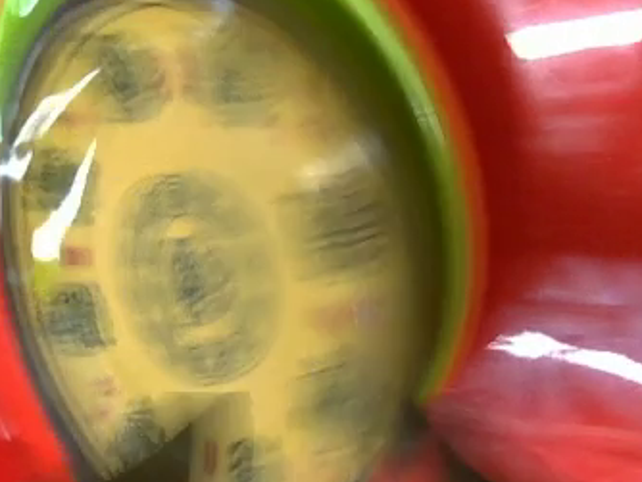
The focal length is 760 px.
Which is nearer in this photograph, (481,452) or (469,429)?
(481,452)

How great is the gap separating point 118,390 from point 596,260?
0.390 ft

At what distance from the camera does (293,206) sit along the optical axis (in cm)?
15.0

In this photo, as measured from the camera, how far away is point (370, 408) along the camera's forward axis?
0.495 ft

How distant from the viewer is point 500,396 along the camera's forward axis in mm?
186

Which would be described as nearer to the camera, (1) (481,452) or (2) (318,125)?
(1) (481,452)

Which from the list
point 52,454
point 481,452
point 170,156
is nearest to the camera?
point 481,452

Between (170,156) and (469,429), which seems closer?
(170,156)

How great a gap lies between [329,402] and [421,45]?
73mm

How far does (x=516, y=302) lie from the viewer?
174mm

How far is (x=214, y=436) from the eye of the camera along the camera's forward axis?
0.560 feet

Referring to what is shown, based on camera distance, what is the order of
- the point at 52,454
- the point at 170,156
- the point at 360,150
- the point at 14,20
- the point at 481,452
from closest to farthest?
the point at 481,452, the point at 360,150, the point at 170,156, the point at 14,20, the point at 52,454

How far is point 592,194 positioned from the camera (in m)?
0.155

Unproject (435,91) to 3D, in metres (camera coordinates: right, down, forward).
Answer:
(0.021, -0.027, 0.140)

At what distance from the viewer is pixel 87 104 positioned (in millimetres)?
175

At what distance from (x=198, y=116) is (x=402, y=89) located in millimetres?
43

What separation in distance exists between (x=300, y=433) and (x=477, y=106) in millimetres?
79

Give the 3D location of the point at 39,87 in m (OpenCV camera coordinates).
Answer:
(-0.066, -0.036, 0.182)

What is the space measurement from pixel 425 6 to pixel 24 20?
0.097 metres

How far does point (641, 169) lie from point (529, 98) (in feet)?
0.087

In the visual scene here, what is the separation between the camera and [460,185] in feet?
0.468

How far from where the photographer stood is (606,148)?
0.493 ft

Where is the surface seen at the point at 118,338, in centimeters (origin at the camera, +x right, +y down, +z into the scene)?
(-5.0, 2.4, 18.6)
